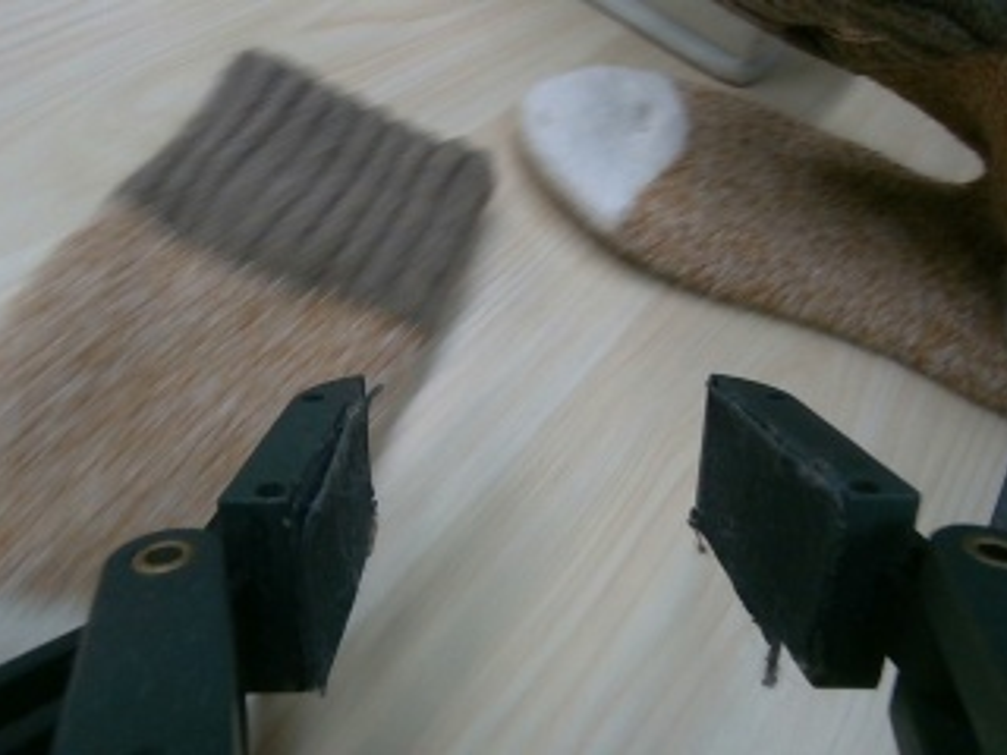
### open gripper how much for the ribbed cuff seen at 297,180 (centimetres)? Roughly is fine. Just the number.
8

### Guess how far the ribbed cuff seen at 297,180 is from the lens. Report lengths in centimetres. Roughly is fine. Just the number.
17

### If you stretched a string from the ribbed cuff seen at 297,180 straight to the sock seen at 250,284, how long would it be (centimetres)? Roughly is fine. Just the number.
3

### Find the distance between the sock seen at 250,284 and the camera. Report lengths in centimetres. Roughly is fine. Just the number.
16

